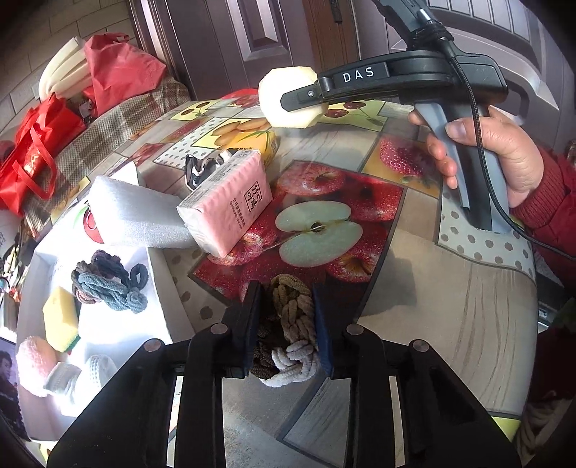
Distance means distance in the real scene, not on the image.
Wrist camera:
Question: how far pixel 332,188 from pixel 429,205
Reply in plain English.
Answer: The vector from pixel 332,188 to pixel 429,205 has a length of 9.0 cm.

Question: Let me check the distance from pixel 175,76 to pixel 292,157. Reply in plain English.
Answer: Taking depth into account, pixel 175,76 and pixel 292,157 are 81.4 cm apart.

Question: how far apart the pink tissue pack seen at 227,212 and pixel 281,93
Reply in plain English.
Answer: Going straight from the pink tissue pack seen at 227,212 to pixel 281,93 covers 12.3 cm.

